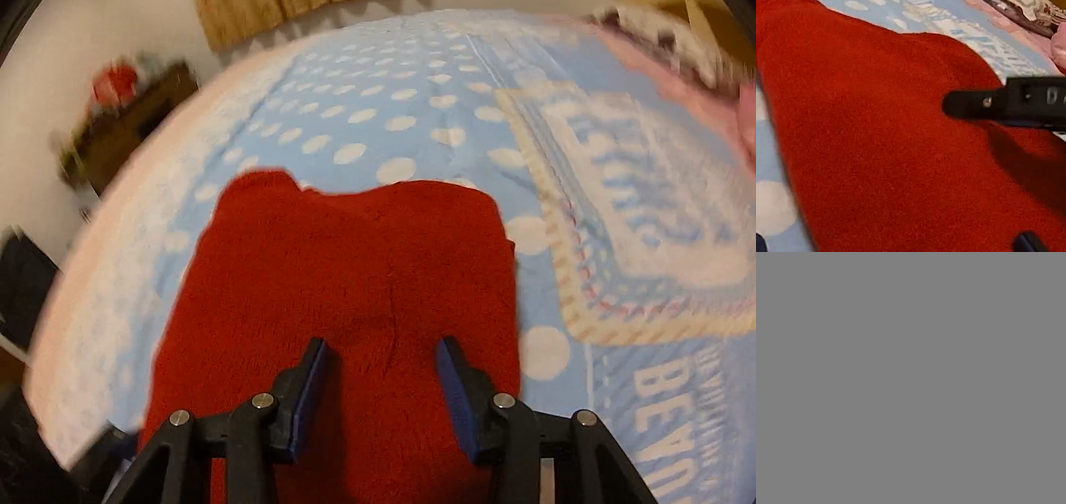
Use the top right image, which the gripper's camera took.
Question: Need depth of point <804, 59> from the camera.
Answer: Point <804, 59> sits about 15.6 cm away.

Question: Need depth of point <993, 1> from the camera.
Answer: Point <993, 1> sits about 99.9 cm away.

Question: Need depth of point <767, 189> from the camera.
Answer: Point <767, 189> sits about 12.4 cm away.

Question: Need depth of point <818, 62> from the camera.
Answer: Point <818, 62> sits about 15.6 cm away.

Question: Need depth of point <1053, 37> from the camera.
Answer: Point <1053, 37> sits about 70.2 cm away.

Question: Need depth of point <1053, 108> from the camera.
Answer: Point <1053, 108> sits about 12.4 cm away.

